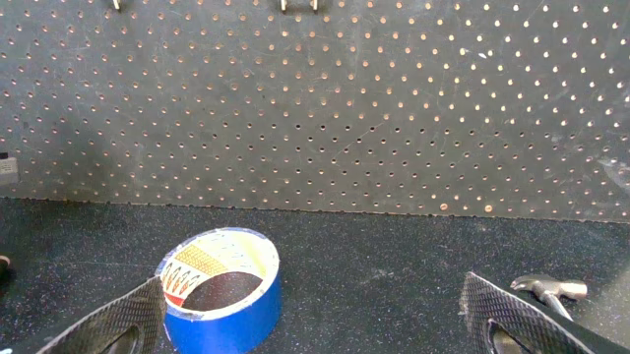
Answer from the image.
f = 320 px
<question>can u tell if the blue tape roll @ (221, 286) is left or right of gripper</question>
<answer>left</answer>
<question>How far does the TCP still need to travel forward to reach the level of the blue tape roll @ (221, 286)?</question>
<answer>12.9 cm</answer>
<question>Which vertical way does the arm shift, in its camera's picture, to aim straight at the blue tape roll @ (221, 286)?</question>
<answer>down</answer>
